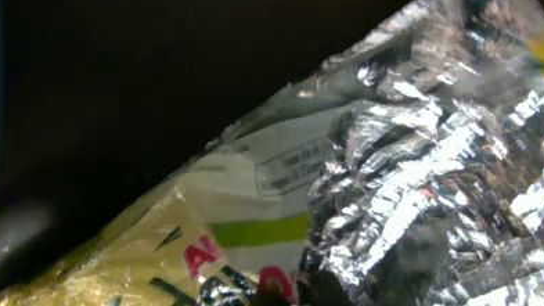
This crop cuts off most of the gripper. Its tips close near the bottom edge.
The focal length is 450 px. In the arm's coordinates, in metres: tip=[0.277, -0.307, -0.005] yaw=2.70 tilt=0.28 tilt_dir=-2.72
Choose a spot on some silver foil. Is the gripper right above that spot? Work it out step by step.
Silver foil: pixel (500, 233)
Going straight down, the gripper lands at: (294, 294)
Gap right in the image ≈ 0.038 m
Gap up in the image ≈ 0.018 m
Image right, in the arm's axes = (cos(yaw), sin(yaw)) = (cos(2.70), sin(2.70)) = (-0.904, 0.427)
Image up, in the arm's axes = (-sin(yaw), cos(yaw)) = (-0.427, -0.904)
Move = gap right * image right + gap up * image up = 0.038 * (-0.904, 0.427) + 0.018 * (-0.427, -0.904) = (-0.042, 0.000) m
Target = tip + move = (0.277, -0.307) + (-0.042, 0.000) = (0.235, -0.307) m
Distance to move = sqrt((-0.042)^2 + 0.000^2) = 0.042 m
Lined up (within 0.02 m)? 0.042 >= 0.02, so no
